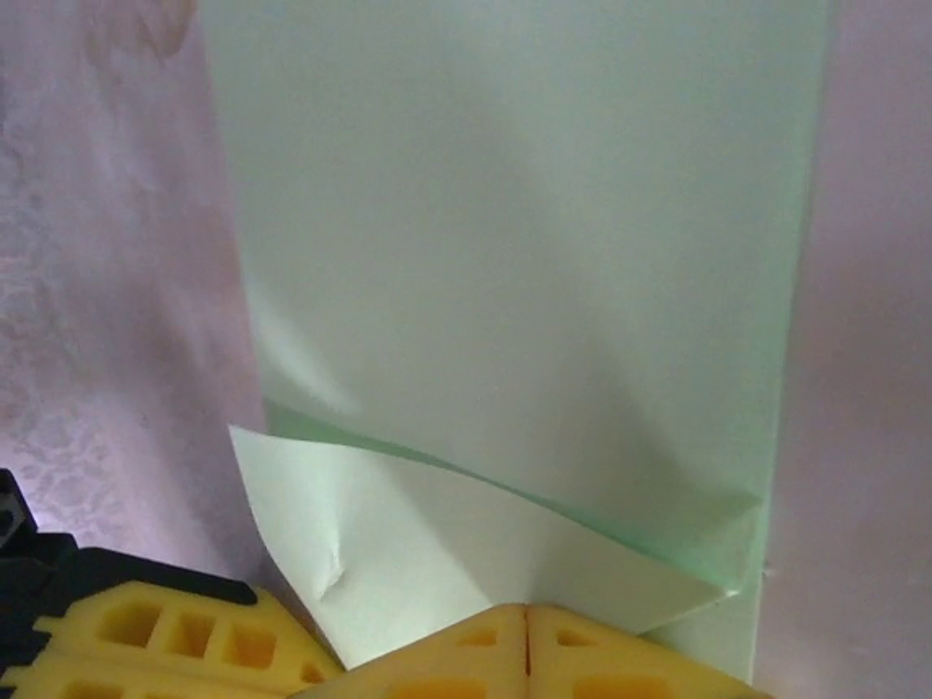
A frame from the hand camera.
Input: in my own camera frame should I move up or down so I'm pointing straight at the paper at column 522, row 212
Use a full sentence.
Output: In the camera picture, the vertical way to aim at the paper at column 522, row 212 is up.
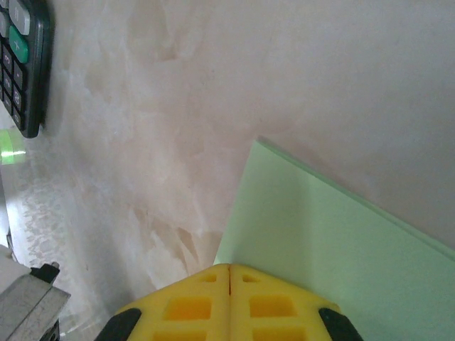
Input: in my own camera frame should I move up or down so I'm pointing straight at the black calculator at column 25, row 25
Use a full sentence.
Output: In the camera picture, the vertical way to aim at the black calculator at column 25, row 25 is up.
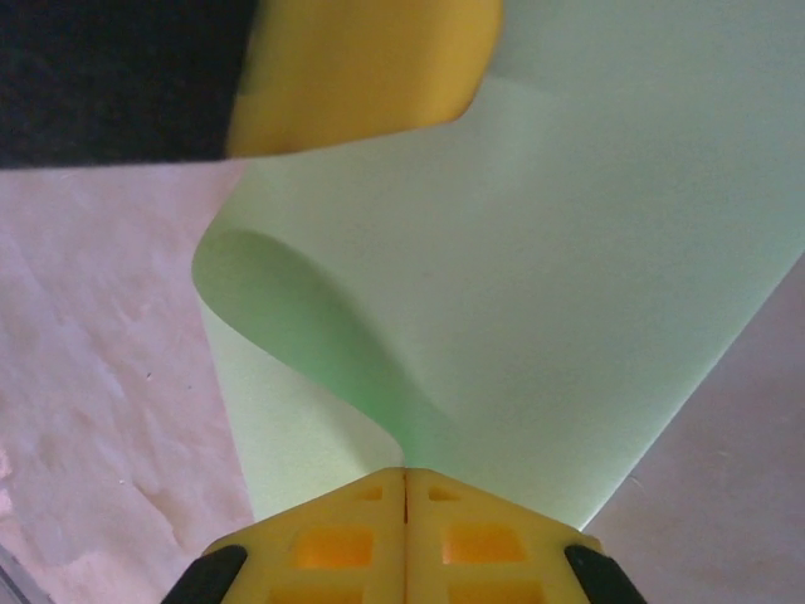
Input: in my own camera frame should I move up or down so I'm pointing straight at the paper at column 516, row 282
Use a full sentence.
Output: In the camera picture, the vertical way to aim at the paper at column 516, row 282 is up.
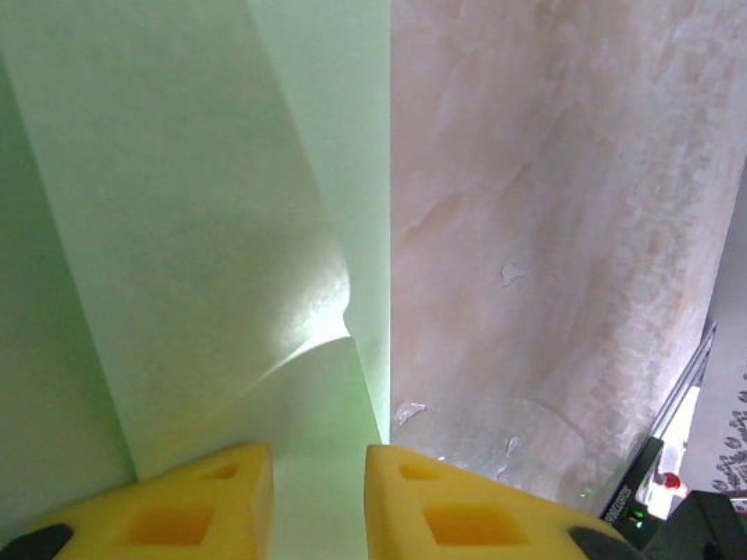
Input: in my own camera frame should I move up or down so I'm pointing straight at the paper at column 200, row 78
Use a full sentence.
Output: In the camera picture, the vertical way to aim at the paper at column 200, row 78 is up.
